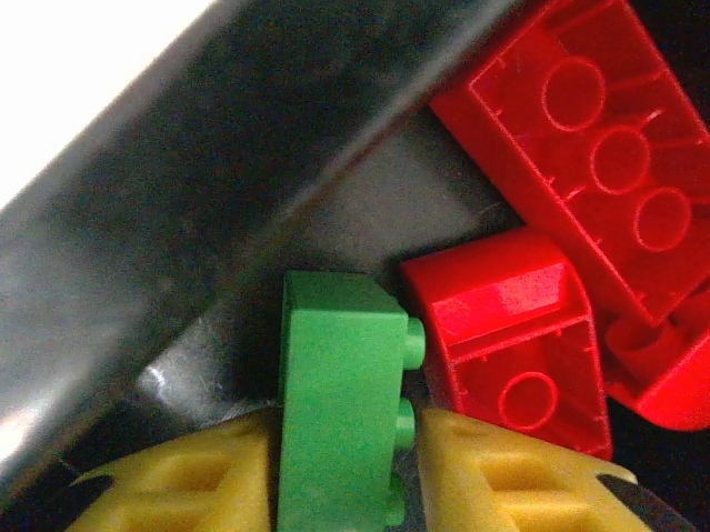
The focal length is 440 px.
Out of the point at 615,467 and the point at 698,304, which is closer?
the point at 615,467

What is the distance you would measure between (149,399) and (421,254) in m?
0.07

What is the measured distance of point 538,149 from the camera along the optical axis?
0.09m

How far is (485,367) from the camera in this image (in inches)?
3.45

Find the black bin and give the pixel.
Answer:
(222, 198)

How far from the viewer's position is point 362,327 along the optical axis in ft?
0.22

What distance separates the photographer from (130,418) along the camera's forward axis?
0.10 metres

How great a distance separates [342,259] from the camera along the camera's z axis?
0.331ft

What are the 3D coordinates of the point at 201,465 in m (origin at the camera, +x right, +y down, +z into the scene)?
(-0.025, 0.032, 0.070)

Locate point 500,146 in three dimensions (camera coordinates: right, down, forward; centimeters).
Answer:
(2.7, -2.2, 8.1)

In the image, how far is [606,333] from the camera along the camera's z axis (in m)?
0.10

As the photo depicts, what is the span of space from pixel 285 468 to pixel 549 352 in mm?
58

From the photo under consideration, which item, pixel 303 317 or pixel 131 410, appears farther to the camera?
pixel 131 410

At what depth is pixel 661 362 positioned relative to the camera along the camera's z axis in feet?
0.28

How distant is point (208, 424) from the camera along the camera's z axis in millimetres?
101

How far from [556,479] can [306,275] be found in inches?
2.25

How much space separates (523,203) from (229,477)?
7.5 cm

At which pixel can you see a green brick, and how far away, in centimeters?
(332, 355), 6.8 centimeters

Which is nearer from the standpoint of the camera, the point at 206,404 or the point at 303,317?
the point at 303,317
